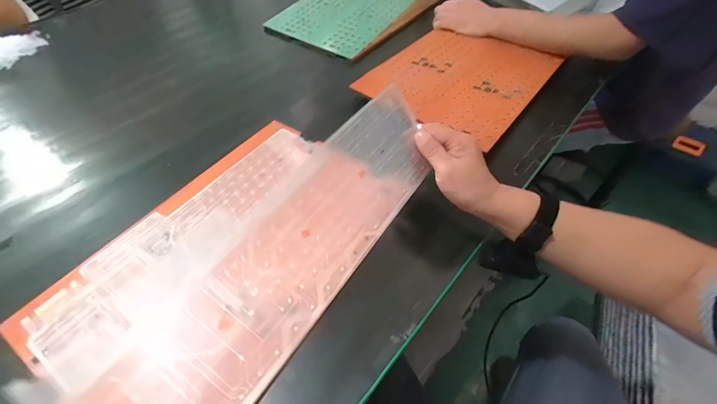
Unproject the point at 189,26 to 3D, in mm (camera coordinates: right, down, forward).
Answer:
(-1183, -1225, 2296)

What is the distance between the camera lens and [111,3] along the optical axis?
77.98 inches

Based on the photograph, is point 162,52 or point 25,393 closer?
point 25,393

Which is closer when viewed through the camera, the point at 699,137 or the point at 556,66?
the point at 556,66

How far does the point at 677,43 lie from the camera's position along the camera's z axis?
70.6 cm

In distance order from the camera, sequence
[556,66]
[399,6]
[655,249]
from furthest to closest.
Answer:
[399,6] > [556,66] > [655,249]

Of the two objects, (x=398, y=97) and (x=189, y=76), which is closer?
(x=398, y=97)

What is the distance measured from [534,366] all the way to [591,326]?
42.9cm

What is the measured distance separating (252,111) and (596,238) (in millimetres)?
2693

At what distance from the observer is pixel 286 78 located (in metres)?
2.376

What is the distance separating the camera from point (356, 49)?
72.8 cm

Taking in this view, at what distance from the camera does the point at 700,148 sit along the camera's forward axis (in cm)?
111.7

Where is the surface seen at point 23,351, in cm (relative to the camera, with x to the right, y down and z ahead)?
(-34.4, 15.3, 33.8)

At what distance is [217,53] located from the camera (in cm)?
246.6

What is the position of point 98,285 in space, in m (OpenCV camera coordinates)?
(-0.302, 0.097, 0.381)

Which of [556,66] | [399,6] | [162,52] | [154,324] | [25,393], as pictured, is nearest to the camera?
[25,393]

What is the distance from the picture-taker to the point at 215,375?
245 mm

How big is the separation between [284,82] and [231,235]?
87.48 inches

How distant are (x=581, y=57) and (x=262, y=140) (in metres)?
0.601

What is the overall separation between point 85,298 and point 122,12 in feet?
7.801

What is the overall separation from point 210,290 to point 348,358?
1.170 ft

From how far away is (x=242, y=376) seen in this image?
0.248 m

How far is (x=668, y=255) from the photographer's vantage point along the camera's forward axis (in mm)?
322
